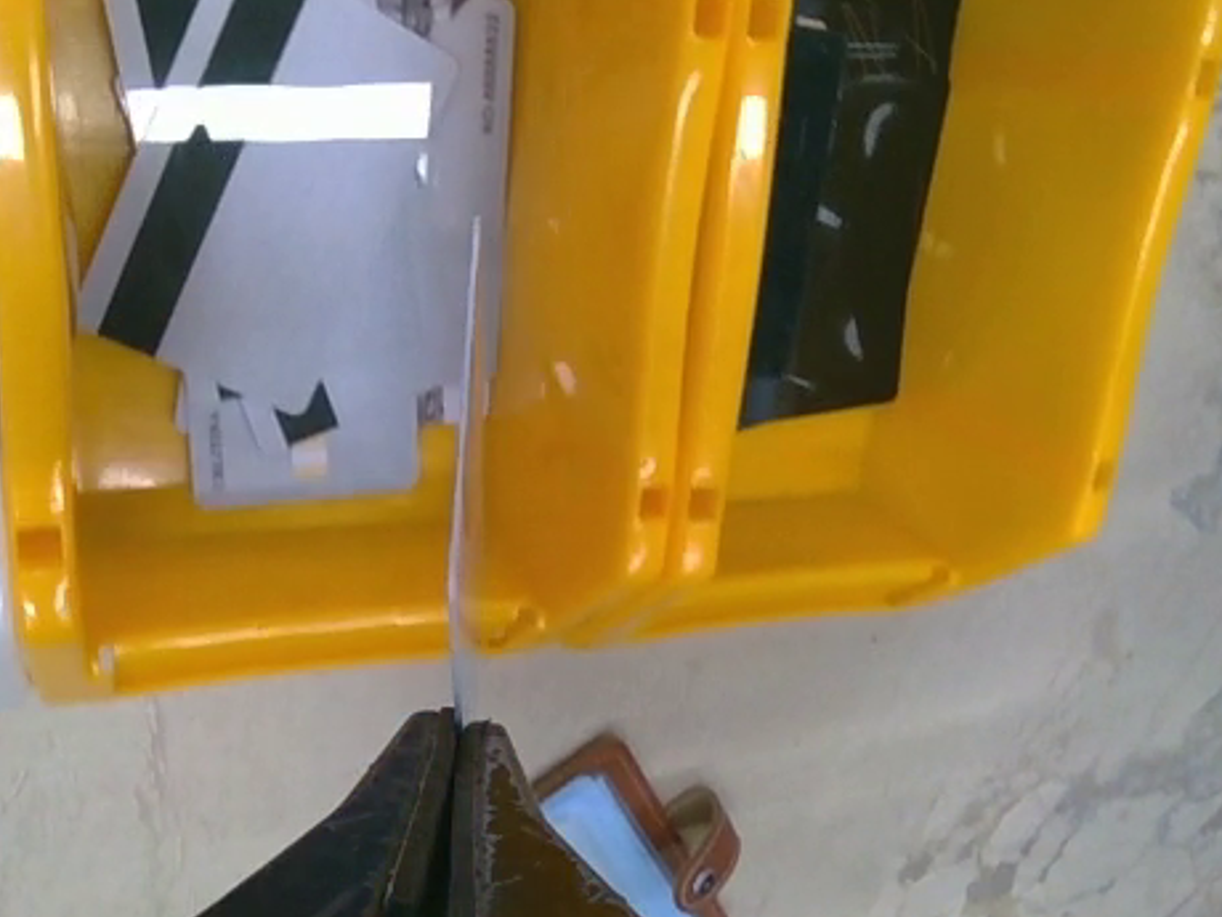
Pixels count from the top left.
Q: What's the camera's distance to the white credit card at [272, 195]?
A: 24.8 cm
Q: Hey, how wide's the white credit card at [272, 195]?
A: 6.5 cm
